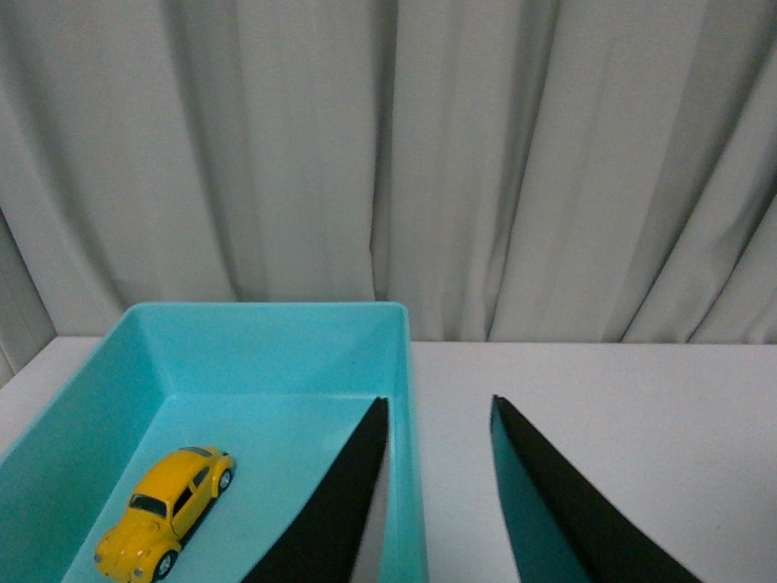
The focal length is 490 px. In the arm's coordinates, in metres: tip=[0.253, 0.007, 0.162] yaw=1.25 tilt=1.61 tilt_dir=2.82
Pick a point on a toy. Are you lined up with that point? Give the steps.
Toy: pixel (139, 552)
Where the gripper would land if it went straight down: below the picture
Offset right in the picture ≈ -0.157 m
Offset up in the picture ≈ 0.110 m
Picture right, in the arm's axes = (cos(yaw), sin(yaw)) = (cos(1.25), sin(1.25)) = (0.315, 0.949)
Picture up, in the arm's axes = (-sin(yaw), cos(yaw)) = (-0.949, 0.315)
Move = offset right · picture right + offset up · picture up = -0.157 · (0.315, 0.949) + 0.110 · (-0.949, 0.315) = (-0.154, -0.114) m
Goal = tip + move = (0.253, 0.007) + (-0.154, -0.114) = (0.099, -0.107) m
Distance to move = √((-0.154)² + (-0.114)²) = 0.192 m
Lined up (within 0.02 m)? 0.192 ≥ 0.02, so no
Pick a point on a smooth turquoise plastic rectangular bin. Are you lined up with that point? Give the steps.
Smooth turquoise plastic rectangular bin: pixel (271, 383)
Where the gripper would land if it went straight down: below the picture
Offset right in the picture ≈ -0.114 m
Offset up in the picture ≈ 0.291 m
Picture right, in the arm's axes = (cos(yaw), sin(yaw)) = (cos(1.25), sin(1.25)) = (0.315, 0.949)
Picture up, in the arm's axes = (-sin(yaw), cos(yaw)) = (-0.949, 0.315)
Move = offset right · picture right + offset up · picture up = -0.114 · (0.315, 0.949) + 0.291 · (-0.949, 0.315) = (-0.312, -0.017) m
Goal = tip + move = (0.253, 0.007) + (-0.312, -0.017) = (-0.059, -0.010) m
Distance to move = √((-0.312)² + (-0.017)²) = 0.312 m
Lined up (within 0.02 m)? 0.312 ≥ 0.02, so no
